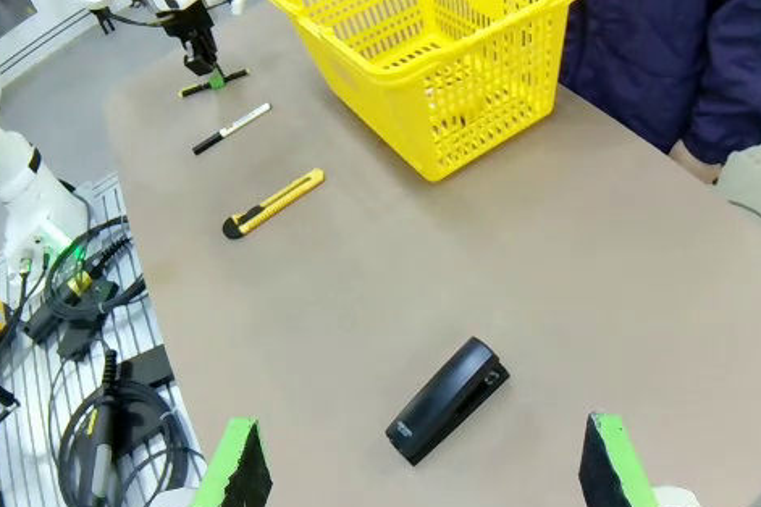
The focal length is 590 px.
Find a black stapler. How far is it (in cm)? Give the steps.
Pixel: (474, 373)
Opposite edges: (396, 446), (493, 354)
Size in the image = sqrt((493 - 396)**2 + (446 - 354)**2) = 134 px
True size ~ 11.2 cm
Depth = focal length * true size / size in the image = 590 * 11.2 / 134 = 49.3 cm
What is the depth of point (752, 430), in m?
0.429
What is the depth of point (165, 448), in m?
0.691
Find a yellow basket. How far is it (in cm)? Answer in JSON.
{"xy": [432, 26], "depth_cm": 85.8}
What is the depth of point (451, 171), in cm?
67.3
